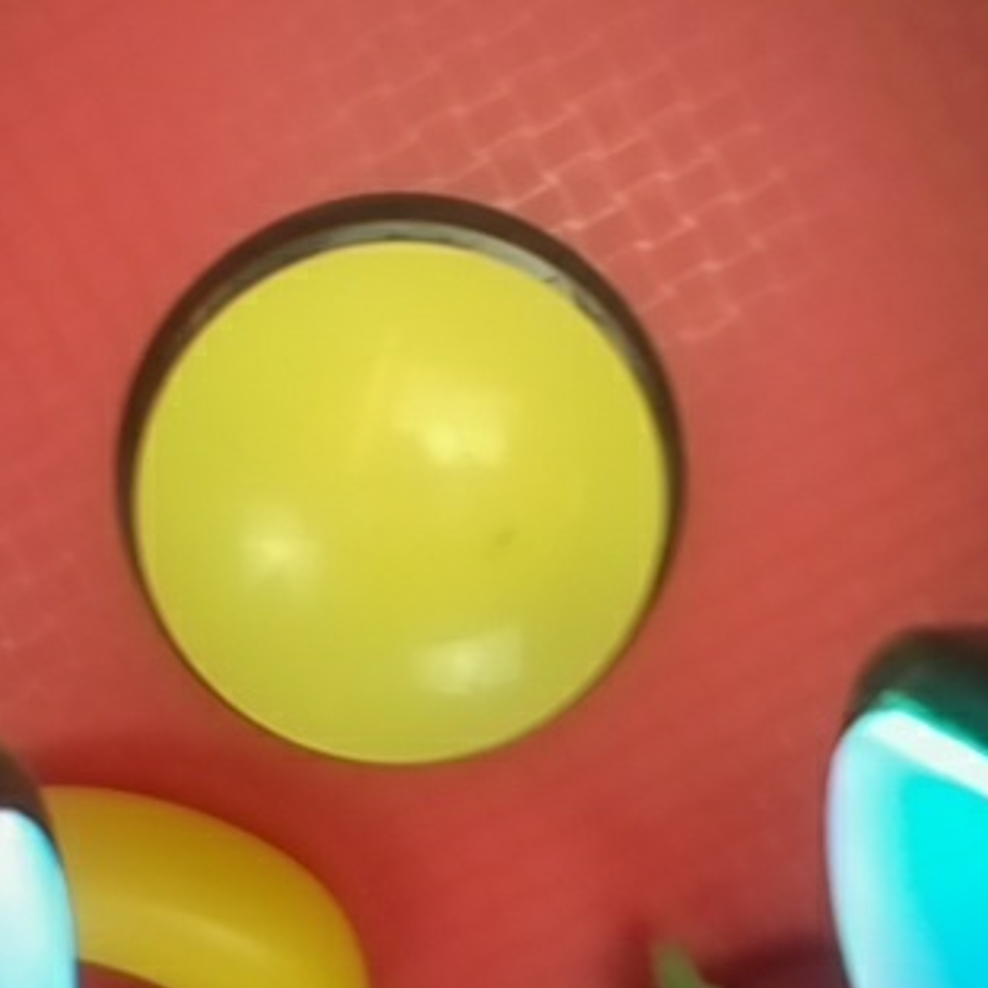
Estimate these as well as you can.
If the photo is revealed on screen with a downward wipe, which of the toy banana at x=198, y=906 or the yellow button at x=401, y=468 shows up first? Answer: The yellow button
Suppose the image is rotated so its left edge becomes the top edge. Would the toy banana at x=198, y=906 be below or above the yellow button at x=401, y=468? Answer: Above
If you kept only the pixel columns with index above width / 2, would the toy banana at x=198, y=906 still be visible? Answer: No
